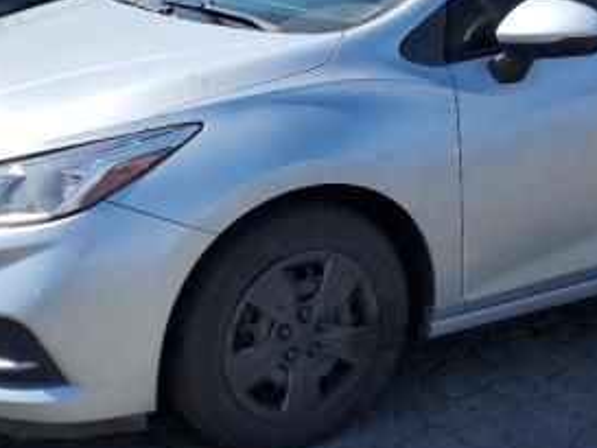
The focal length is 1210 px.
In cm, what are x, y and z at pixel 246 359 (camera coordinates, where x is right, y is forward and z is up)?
(-14, 322, -36)

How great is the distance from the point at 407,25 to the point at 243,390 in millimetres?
1118

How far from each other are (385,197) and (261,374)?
0.58 meters

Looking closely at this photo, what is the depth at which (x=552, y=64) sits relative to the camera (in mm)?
3543

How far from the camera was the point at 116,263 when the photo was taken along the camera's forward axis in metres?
2.95

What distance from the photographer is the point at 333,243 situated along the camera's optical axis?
10.6 ft

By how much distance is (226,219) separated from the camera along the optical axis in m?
3.05

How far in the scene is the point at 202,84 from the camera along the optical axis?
318 cm

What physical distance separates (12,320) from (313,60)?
1.04 metres

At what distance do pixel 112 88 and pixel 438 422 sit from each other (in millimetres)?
1343

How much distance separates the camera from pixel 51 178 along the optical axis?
2.99m

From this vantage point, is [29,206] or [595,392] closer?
[29,206]

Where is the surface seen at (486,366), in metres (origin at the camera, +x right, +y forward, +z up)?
(0.61, 3.92, -0.46)

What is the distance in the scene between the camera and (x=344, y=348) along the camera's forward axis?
3377 millimetres

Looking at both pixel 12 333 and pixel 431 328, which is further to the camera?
pixel 431 328

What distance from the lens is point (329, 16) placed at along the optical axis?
141 inches

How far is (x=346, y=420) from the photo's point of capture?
136 inches

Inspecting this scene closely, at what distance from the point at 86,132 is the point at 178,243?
0.36m

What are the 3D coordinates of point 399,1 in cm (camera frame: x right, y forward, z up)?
(30, 351, 66)

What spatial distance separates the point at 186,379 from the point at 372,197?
697 millimetres
